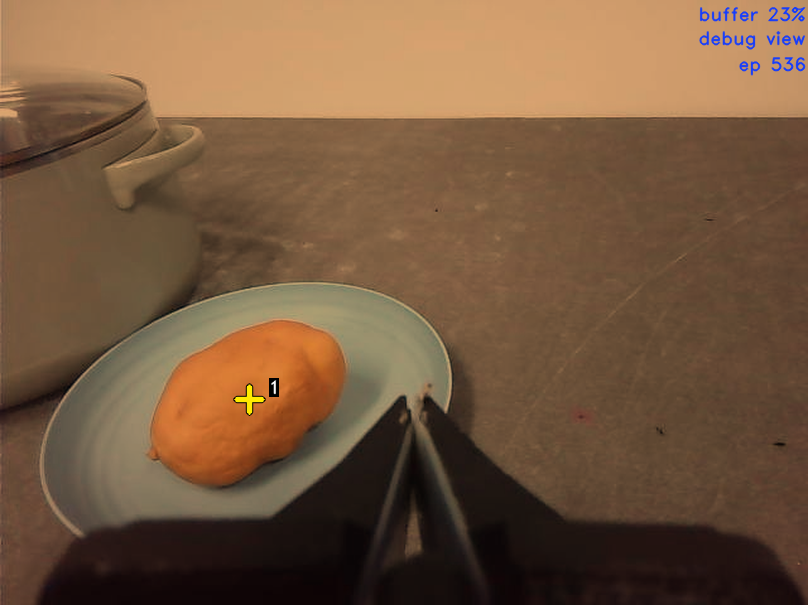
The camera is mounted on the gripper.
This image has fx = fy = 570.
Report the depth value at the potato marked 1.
Roughly 24.8 centimetres.
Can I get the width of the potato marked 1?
Roughly 6.2 centimetres.
